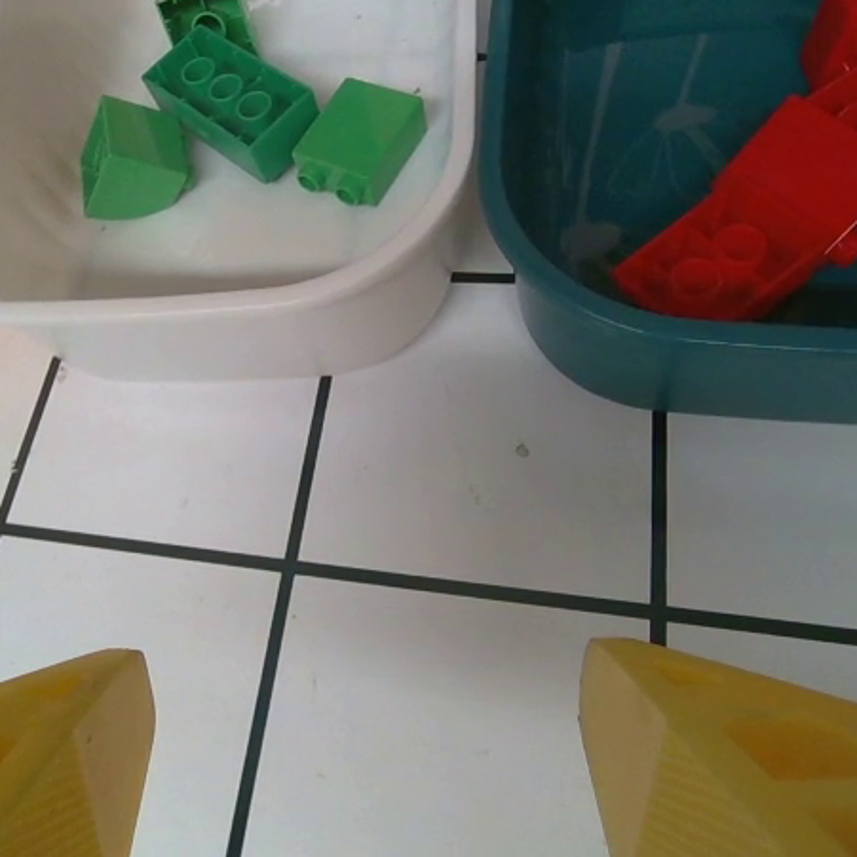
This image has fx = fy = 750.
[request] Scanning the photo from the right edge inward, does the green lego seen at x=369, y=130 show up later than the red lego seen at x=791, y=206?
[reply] Yes
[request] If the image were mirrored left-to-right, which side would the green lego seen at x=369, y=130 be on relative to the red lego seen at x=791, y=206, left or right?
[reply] Right
